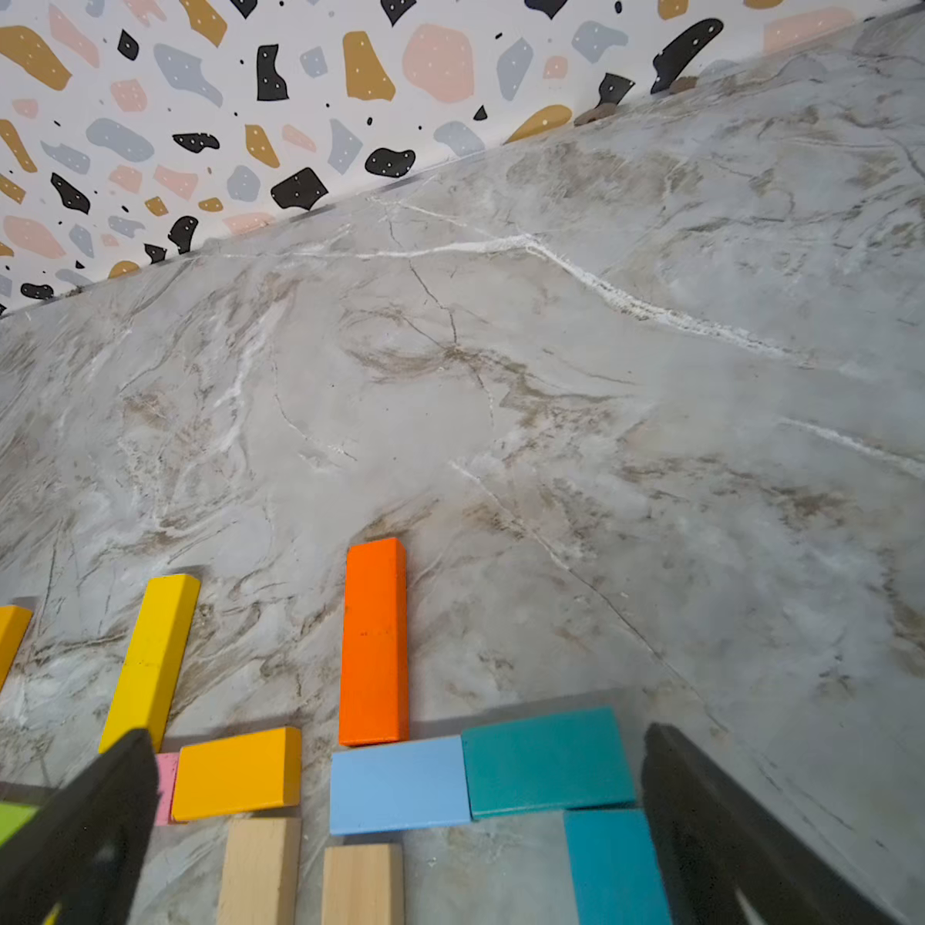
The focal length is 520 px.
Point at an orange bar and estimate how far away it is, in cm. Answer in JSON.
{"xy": [375, 630], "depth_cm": 24.8}
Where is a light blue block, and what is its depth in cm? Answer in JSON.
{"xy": [395, 785], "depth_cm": 21.2}
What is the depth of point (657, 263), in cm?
31.1
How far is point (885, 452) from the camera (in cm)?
21.7
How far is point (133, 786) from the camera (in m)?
0.09
